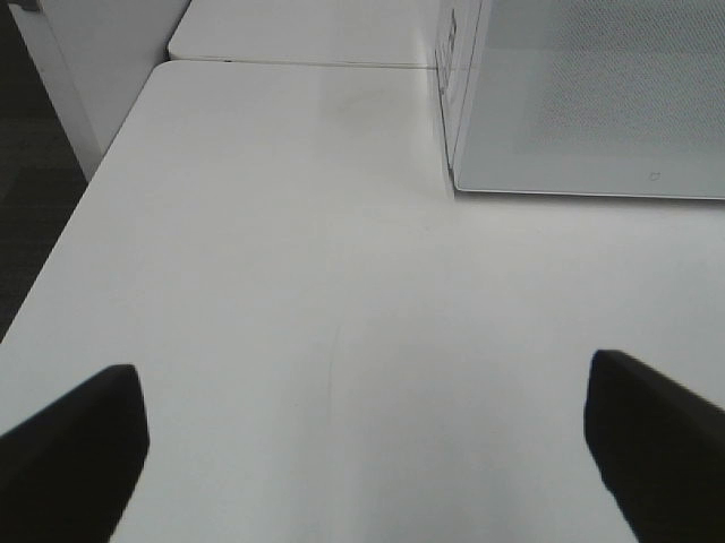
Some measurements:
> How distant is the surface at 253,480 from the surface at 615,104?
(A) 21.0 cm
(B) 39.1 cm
(B) 39.1 cm
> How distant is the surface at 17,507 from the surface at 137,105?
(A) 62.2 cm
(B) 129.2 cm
(A) 62.2 cm
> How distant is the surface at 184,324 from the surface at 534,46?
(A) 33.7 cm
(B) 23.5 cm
(A) 33.7 cm
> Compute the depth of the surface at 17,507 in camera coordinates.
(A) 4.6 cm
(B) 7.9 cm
(B) 7.9 cm
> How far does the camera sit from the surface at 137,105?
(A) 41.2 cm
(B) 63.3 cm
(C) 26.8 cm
(B) 63.3 cm
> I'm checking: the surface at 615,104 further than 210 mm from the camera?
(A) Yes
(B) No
(A) Yes
